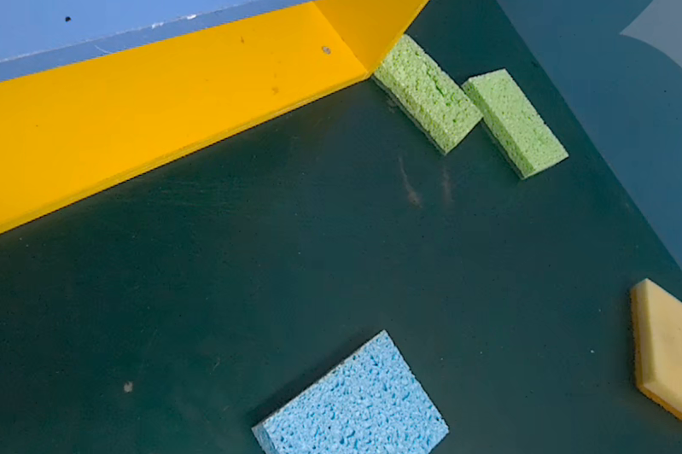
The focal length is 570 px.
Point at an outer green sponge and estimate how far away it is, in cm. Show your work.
Location: (512, 120)
Opposite edges: (479, 76), (546, 168)
Span in the image = sqrt((546 - 479)^2 + (168 - 76)^2) = 114 px
True span: about 11.1 cm
Distance from the camera = focal length * true span / span in the image = 570 * 11.1 / 114 = 55.5 cm
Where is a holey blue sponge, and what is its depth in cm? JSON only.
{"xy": [352, 433], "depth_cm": 35.7}
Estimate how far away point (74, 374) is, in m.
0.321
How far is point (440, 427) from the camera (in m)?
0.386
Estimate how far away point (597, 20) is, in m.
0.695
